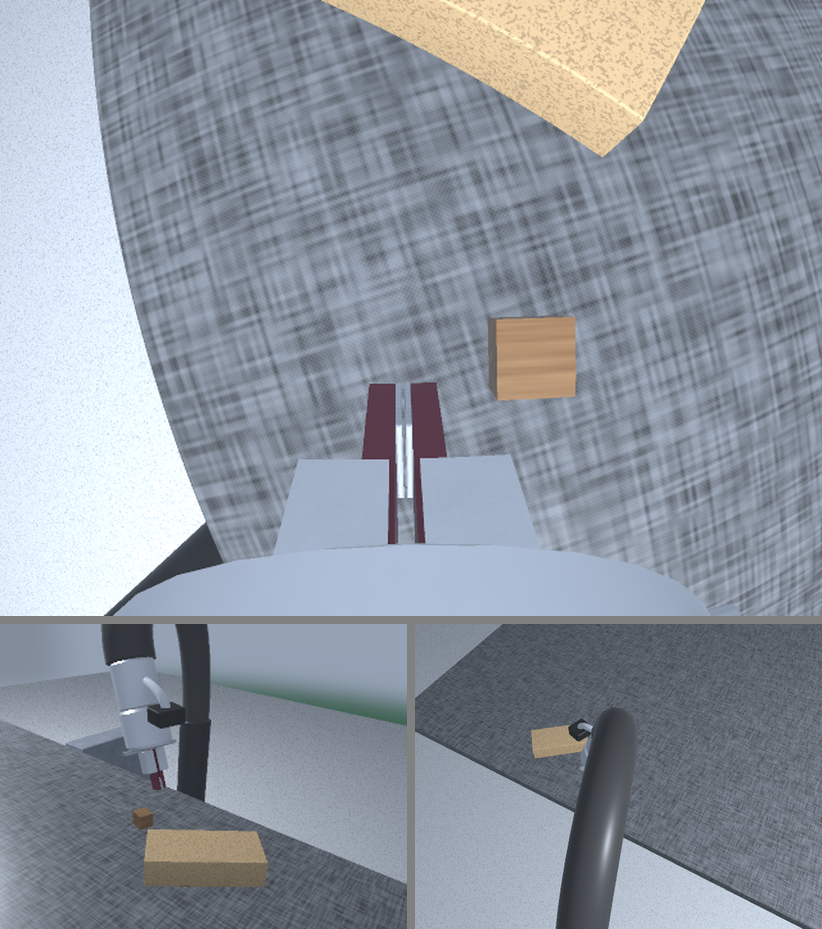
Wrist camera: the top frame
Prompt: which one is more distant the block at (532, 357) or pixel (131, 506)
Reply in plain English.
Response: Pixel (131, 506) is more distant.

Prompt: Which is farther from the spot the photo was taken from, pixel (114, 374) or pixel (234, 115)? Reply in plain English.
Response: I'd go with pixel (114, 374).

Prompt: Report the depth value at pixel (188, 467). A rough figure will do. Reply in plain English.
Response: I'd estimate 174 millimeters.

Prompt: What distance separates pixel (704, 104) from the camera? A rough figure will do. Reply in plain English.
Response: The camera is 165 millimeters from pixel (704, 104).

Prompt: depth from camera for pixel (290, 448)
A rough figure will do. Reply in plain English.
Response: I'd say 172 millimeters.

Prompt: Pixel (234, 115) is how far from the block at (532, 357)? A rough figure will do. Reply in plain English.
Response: About 135 millimeters, straight-line.

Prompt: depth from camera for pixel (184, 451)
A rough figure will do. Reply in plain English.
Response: Its depth is about 174 millimeters.

